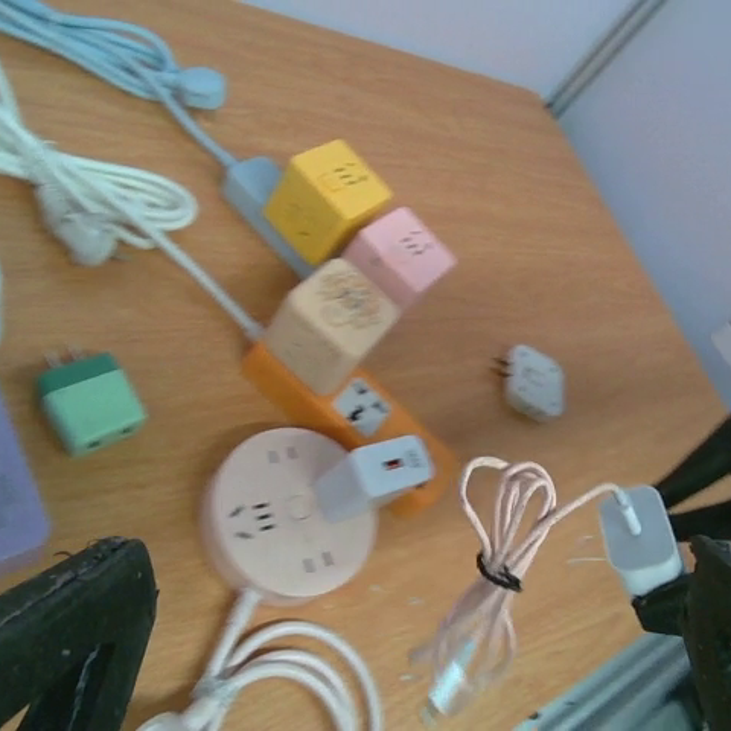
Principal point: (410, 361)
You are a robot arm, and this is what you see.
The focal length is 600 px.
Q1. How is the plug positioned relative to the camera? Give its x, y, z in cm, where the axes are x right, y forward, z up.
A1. (9.4, 24.3, -7.3)

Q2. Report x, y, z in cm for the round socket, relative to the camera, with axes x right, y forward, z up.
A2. (-6.9, 34.2, -8.6)

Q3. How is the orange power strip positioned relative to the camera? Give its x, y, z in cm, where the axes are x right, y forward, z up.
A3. (-4.6, 39.6, -2.8)

